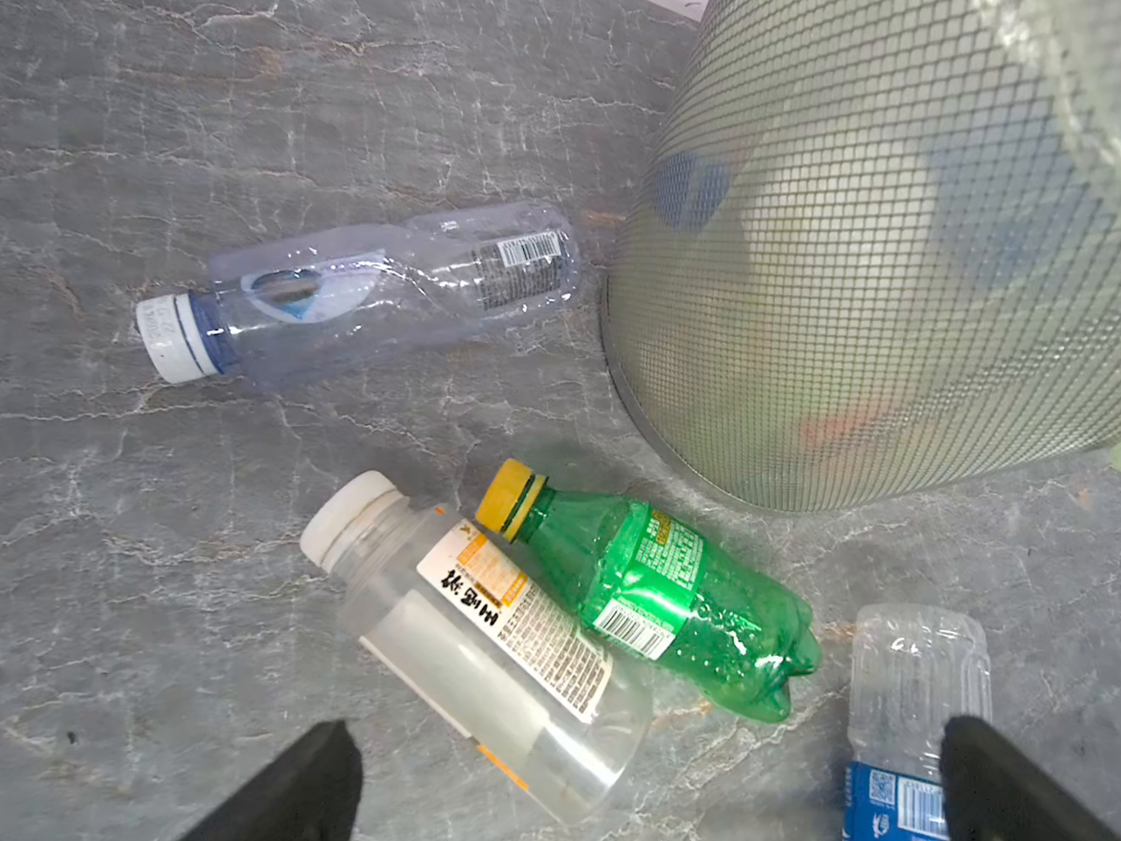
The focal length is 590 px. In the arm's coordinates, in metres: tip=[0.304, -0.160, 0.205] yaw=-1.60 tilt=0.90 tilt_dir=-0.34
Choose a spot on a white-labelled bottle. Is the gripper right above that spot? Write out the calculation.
White-labelled bottle: at (496, 650)
Spot straight below the gripper: (495, 715)
Offset right in the image ~ -0.003 m
Offset up in the image ~ 0.021 m
Image right, in the arm's axes = (cos(yaw), sin(yaw)) = (cos(-1.60), sin(-1.60)) = (-0.029, -1.000)
Image up, in the arm's axes = (-sin(yaw), cos(yaw)) = (1.000, -0.029)
Move = offset right * image right + offset up * image up = -0.003 * (-0.029, -1.000) + 0.021 * (1.000, -0.029) = (0.021, 0.002) m
New position = tip + move = (0.304, -0.160) + (0.021, 0.002) = (0.325, -0.158) m
Length of the move = sqrt(0.021**2 + 0.002**2) = 0.021 m
Lined up (within 0.02 m)? 0.021 >= 0.02, so no
